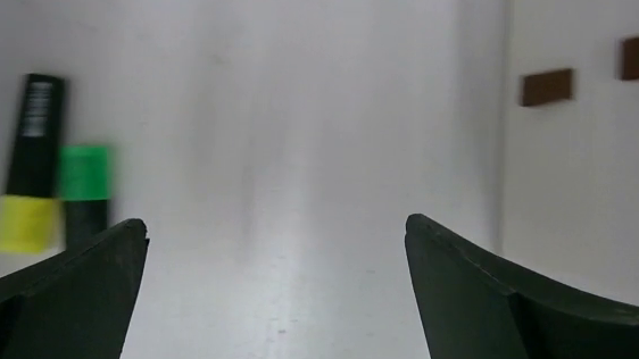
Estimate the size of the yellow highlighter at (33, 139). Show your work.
Actual size ~ 10.4 cm
Opposite edges: (24, 252), (39, 73)
Apparent size = sqrt((39 - 24)**2 + (252 - 73)**2) = 180 px
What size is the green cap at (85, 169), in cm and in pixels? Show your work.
Actual size ~ 3.2 cm
Opposite edges: (85, 145), (85, 200)
Apparent size = 200 - 145 = 55 px
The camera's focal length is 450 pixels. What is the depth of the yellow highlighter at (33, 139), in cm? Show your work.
Depth = focal length * actual size / apparent size = 450 * 10.4 / 180 = 26.0 cm
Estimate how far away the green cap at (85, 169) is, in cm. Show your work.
Depth = focal length * actual size / apparent size = 450 * 3.2 / 55 = 26.2 cm
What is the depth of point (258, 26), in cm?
30.1
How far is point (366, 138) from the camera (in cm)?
31.4
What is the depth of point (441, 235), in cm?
12.0
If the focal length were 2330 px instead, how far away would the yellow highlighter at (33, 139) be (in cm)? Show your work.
Depth = focal length * actual size / apparent size = 2330 * 10.4 / 180 = 134.6 cm
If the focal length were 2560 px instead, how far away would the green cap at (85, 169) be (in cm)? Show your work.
Depth = focal length * actual size / apparent size = 2560 * 3.2 / 55 = 148.9 cm
